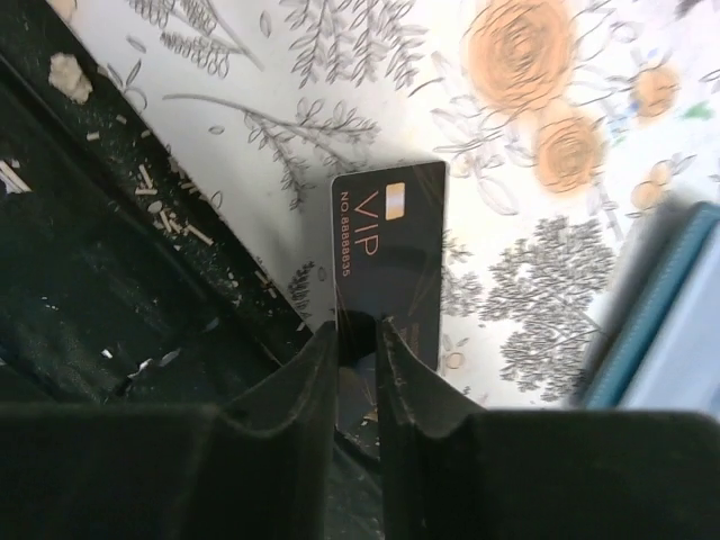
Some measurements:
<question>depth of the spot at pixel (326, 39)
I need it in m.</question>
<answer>approximately 0.133 m</answer>
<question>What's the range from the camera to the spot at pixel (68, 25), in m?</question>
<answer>approximately 0.119 m</answer>
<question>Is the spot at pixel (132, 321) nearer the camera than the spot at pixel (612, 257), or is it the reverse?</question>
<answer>the spot at pixel (132, 321)</answer>
